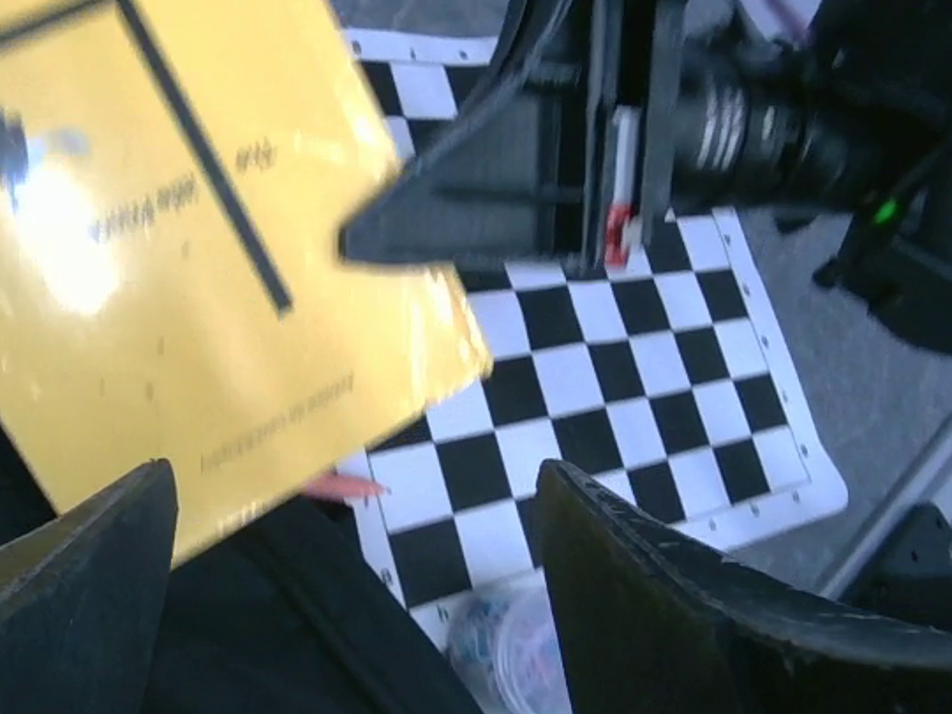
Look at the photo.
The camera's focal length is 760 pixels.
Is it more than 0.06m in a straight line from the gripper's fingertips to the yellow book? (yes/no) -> Yes
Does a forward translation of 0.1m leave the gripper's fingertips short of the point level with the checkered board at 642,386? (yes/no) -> Yes
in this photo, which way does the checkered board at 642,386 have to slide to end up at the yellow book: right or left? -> Left
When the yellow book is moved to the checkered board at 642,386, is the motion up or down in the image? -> Down
